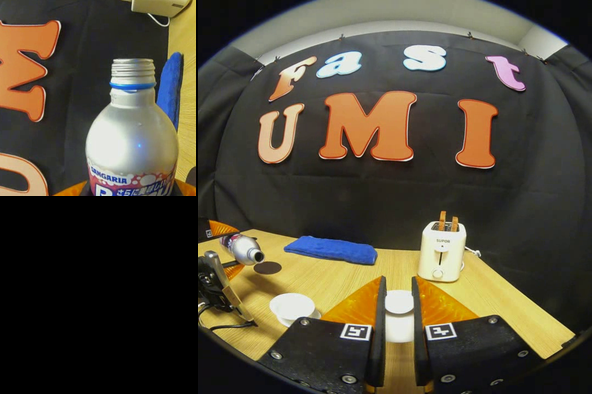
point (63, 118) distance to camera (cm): 49.1
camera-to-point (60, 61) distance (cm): 50.6
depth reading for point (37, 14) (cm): 52.0
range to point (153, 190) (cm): 8.8
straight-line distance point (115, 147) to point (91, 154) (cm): 1.8
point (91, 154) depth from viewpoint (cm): 9.9
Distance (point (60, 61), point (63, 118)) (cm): 18.7
